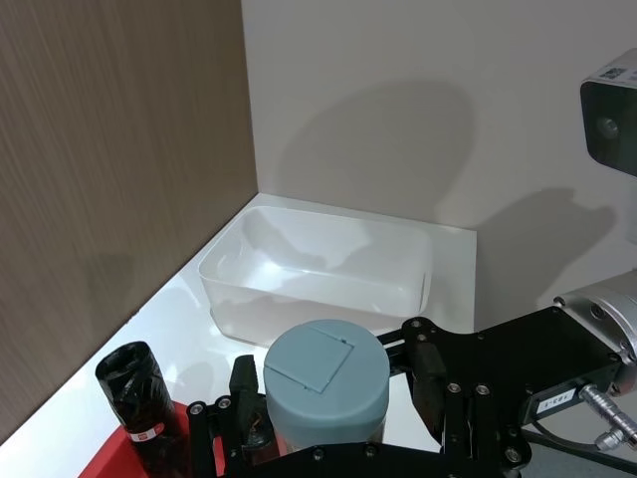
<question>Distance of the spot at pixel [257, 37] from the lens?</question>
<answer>I'd say 29.2 in.</answer>
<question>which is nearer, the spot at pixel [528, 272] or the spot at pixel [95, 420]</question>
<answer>That would be the spot at pixel [95, 420].</answer>
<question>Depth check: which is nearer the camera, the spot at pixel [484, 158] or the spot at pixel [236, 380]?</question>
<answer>The spot at pixel [236, 380] is nearer the lens.</answer>
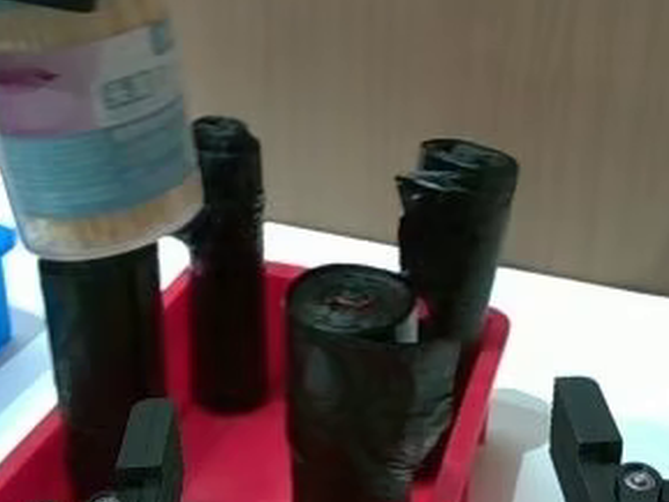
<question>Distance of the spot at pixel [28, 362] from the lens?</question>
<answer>I'd say 21.7 in.</answer>
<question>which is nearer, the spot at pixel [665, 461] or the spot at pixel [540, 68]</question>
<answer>That would be the spot at pixel [665, 461].</answer>
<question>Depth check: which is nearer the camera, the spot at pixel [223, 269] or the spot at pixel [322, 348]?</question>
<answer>The spot at pixel [322, 348] is nearer the lens.</answer>
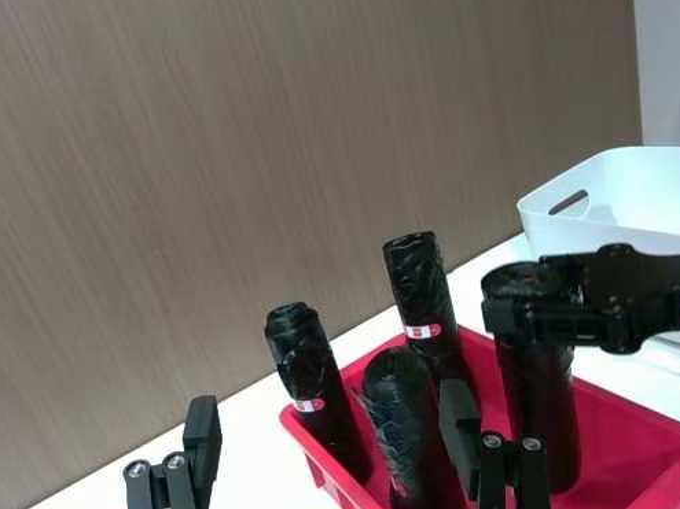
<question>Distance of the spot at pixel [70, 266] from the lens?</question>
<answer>I'd say 19.6 in.</answer>
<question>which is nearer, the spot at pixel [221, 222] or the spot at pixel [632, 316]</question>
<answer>That would be the spot at pixel [632, 316].</answer>
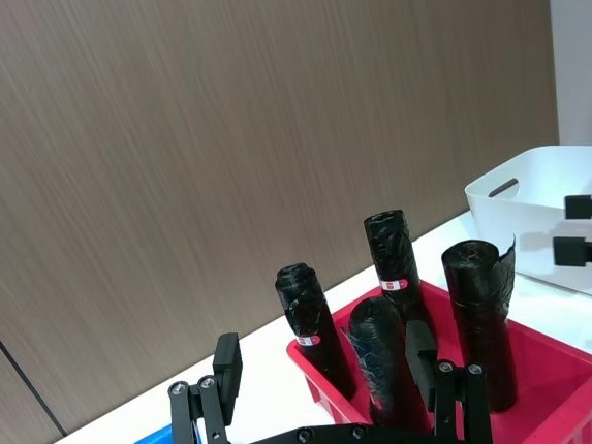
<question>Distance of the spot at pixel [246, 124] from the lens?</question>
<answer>I'd say 21.7 in.</answer>
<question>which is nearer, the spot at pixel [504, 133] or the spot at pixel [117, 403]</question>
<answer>That would be the spot at pixel [117, 403].</answer>
